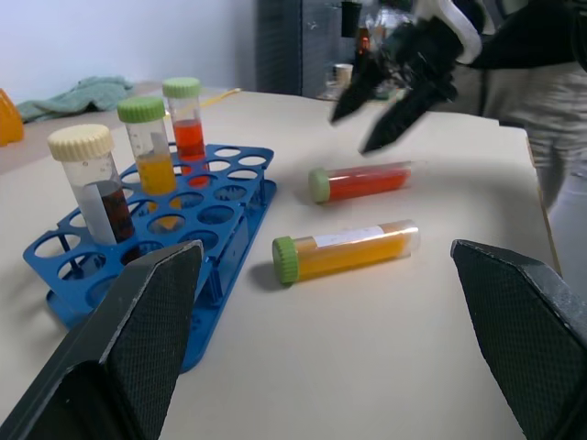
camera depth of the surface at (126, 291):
6.7 cm
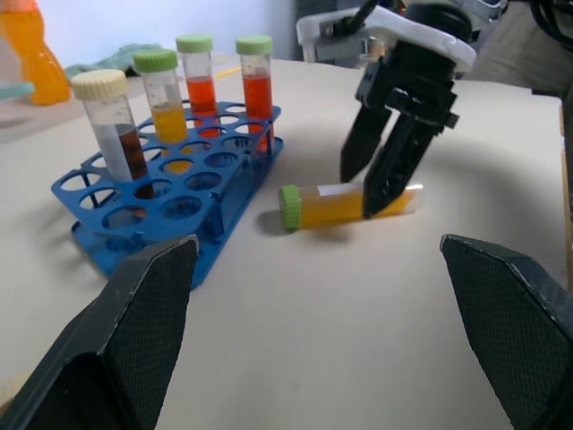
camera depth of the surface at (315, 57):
23.0 cm
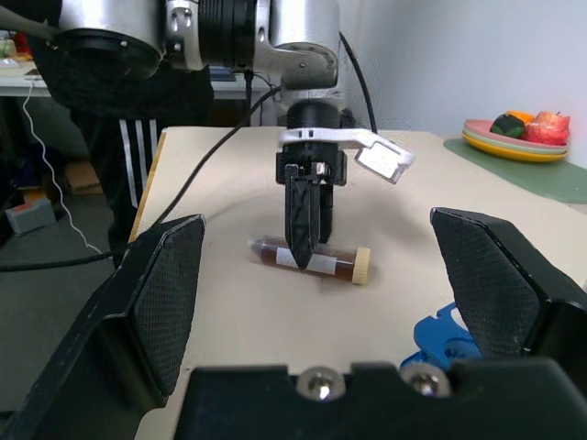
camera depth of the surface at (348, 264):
31.0 cm
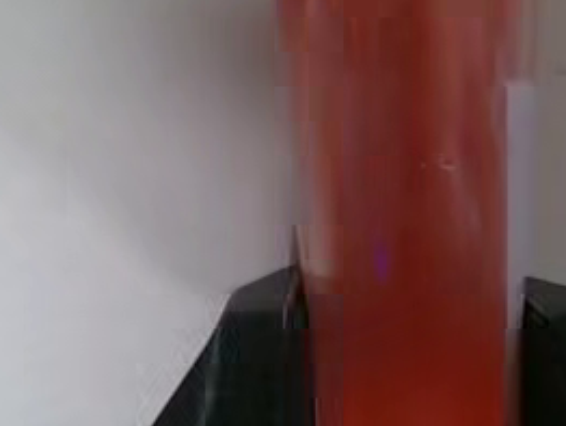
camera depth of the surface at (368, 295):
8.0 cm
